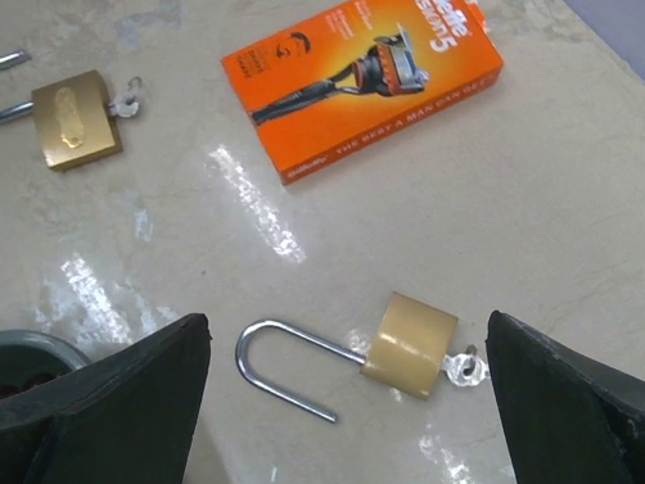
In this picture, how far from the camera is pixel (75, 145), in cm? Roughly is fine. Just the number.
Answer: 37
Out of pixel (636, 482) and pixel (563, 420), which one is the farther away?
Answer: pixel (563, 420)
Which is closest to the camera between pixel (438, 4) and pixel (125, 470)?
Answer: pixel (125, 470)
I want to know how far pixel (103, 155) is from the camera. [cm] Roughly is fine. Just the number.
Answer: 37
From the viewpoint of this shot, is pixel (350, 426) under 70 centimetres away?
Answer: Yes
